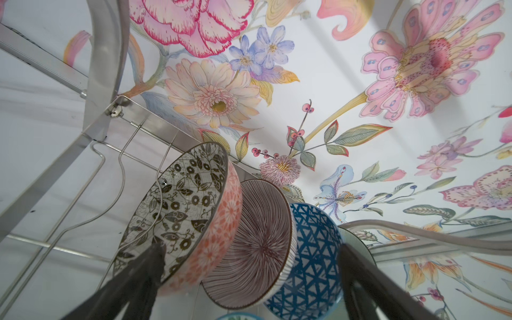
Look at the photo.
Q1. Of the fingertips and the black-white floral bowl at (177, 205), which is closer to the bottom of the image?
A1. The fingertips

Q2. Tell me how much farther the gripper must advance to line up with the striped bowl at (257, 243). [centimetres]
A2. Approx. 7.7 cm

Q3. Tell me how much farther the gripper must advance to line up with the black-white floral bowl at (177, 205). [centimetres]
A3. Approx. 8.6 cm

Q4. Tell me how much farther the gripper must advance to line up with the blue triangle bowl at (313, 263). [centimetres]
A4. Approx. 8.1 cm

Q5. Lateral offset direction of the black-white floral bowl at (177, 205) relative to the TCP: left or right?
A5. Left

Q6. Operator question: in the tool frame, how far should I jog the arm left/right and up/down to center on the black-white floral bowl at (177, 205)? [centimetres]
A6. 7.5 cm to the left / 4.7 cm down

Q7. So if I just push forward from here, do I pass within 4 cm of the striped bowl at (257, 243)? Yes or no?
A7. No

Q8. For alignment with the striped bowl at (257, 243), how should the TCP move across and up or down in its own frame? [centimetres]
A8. 1.1 cm to the right / 9.4 cm down

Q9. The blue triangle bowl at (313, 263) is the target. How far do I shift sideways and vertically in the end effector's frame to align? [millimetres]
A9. 84 mm to the right / 135 mm down

